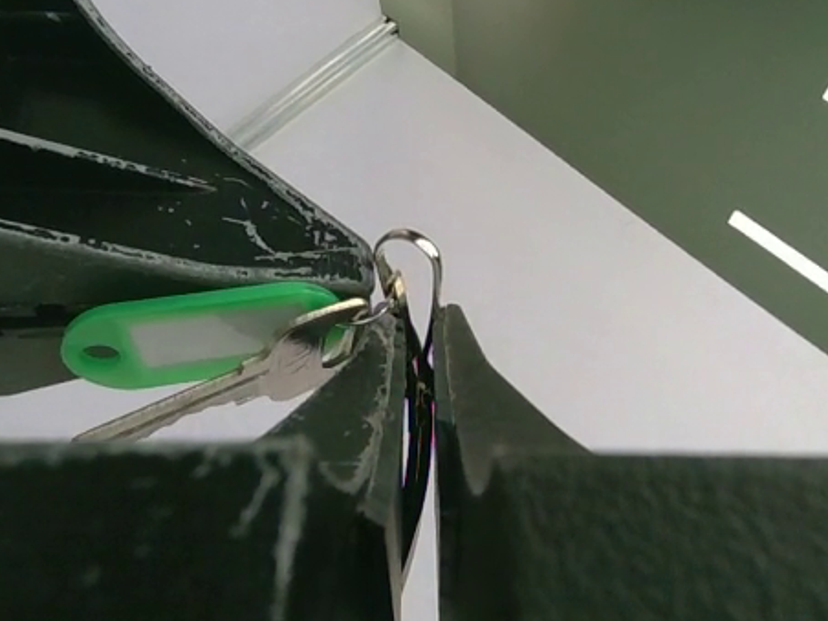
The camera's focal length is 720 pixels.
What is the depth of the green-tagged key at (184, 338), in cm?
13.2
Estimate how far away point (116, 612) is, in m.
0.030
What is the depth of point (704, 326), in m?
0.795
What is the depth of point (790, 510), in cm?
3.2
